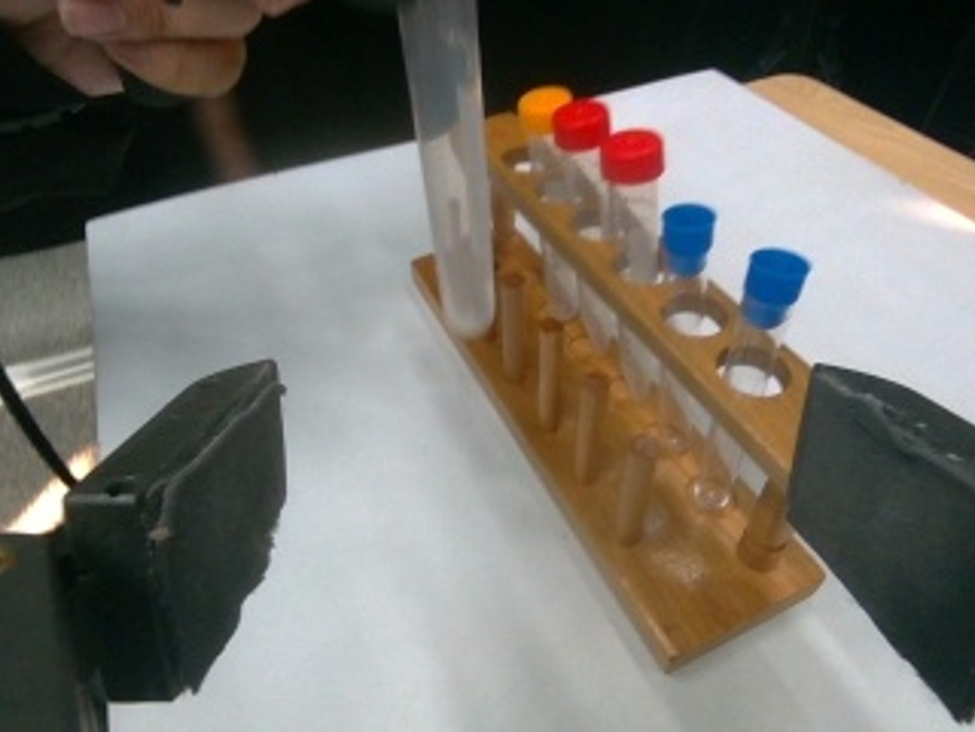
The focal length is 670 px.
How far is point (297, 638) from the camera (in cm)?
24.2
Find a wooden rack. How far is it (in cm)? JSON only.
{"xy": [708, 571], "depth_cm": 23.7}
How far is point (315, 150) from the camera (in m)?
1.195
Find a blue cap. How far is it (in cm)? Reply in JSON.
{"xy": [690, 218], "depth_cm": 20.5}
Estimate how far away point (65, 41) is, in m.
0.215
